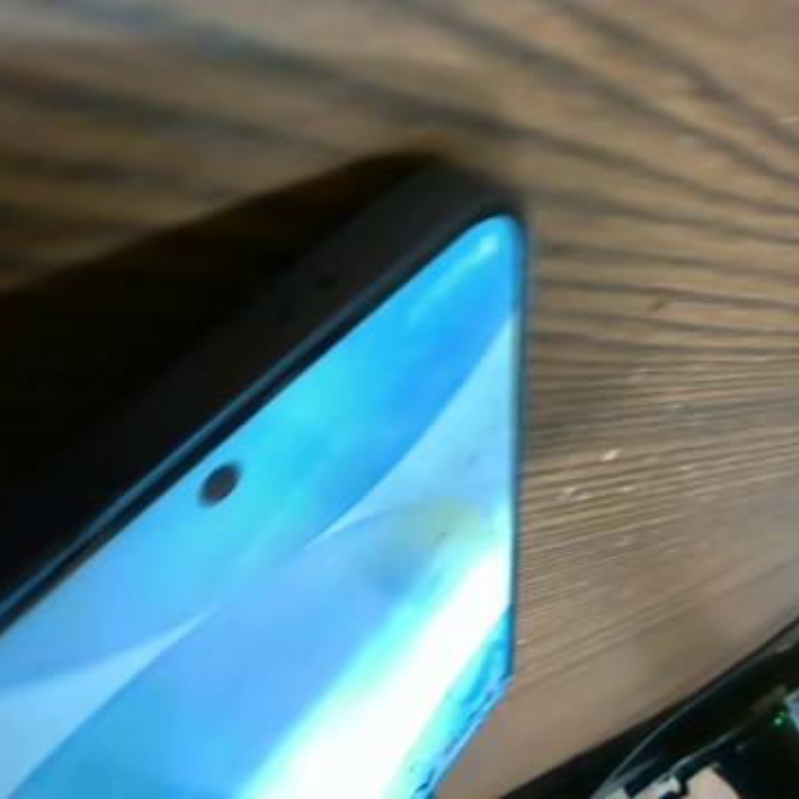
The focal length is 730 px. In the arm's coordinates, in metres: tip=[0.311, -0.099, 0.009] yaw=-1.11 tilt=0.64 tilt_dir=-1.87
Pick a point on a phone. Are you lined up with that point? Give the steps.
Phone: pixel (319, 452)
Spot straight below the gripper: (396, 506)
Error right in the image ~ -0.011 m
Error up in the image ~ 0.038 m
Image right, in the arm's axes = (cos(yaw), sin(yaw)) = (cos(-1.11), sin(-1.11)) = (0.445, -0.896)
Image up, in the arm's axes = (-sin(yaw), cos(yaw)) = (0.896, 0.445)
Move = error right * image right + error up * image up = -0.011 * (0.445, -0.896) + 0.038 * (0.896, 0.445) = (0.029, 0.027) m
Goal = tip + move = (0.311, -0.099) + (0.029, 0.027) = (0.340, -0.072) m
Distance to move = sqrt(0.029**2 + 0.027**2) = 0.040 m
Lined up (within 0.02 m)? 0.040 >= 0.02, so no
